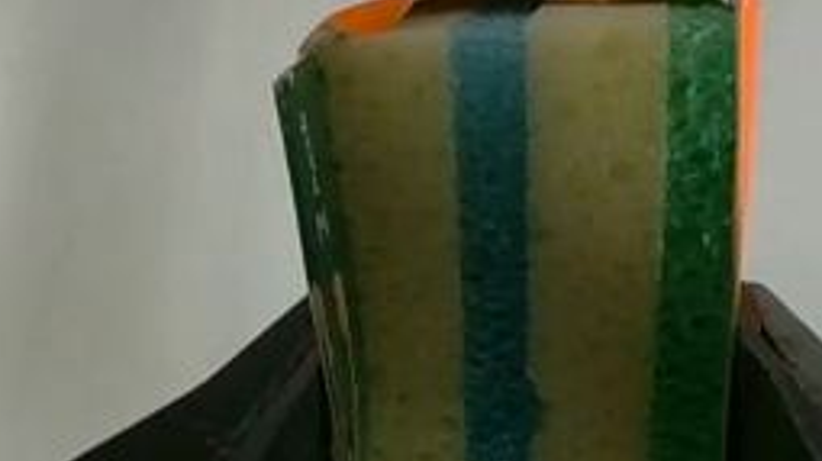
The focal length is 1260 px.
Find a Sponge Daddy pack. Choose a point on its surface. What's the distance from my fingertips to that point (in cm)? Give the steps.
Where the fingertips would meet: at (540, 316), depth ≈ 14.9 cm
Sponge Daddy pack: at (520, 137), depth ≈ 11.8 cm
Forward = object depth - fingertip depth = 11.8 - 14.9 = -3.1 cm
Right of the fingertips ≈ -0.2 cm
Down from the fingertips ≈ -2.1 cm
Distance = √(forward² + right² + down²) = √((-3.1)² + (-0.2)² + (-2.1)²) = 3.7 cm
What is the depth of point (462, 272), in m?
0.123
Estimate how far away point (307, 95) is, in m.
0.117
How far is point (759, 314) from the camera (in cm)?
13.0
